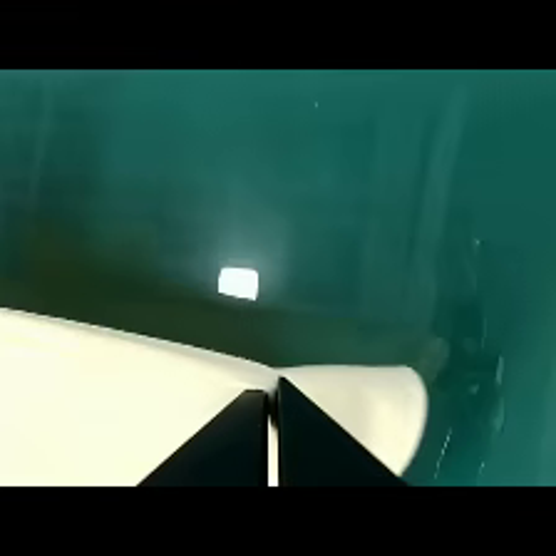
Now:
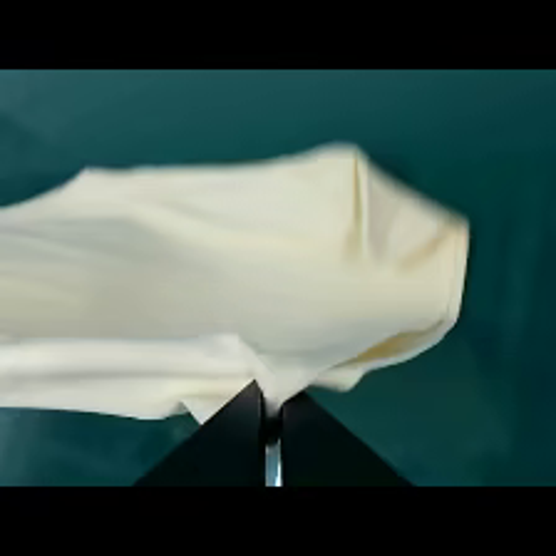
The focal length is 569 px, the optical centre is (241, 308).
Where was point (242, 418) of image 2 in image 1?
on the gripper
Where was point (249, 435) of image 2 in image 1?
on the gripper
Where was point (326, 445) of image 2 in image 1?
on the gripper
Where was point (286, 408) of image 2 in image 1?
on the gripper
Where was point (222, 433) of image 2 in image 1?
on the gripper
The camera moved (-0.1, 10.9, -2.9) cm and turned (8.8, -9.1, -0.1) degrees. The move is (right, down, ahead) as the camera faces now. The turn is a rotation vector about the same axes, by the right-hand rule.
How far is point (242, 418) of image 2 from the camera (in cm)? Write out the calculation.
Match in image 1: it moves with the camera, so can't triangulate
Estimated depth ~ 13.5 cm
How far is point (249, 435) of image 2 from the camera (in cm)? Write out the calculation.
Match in image 1: it moves with the camera, so can't triangulate
Estimated depth ~ 12.7 cm
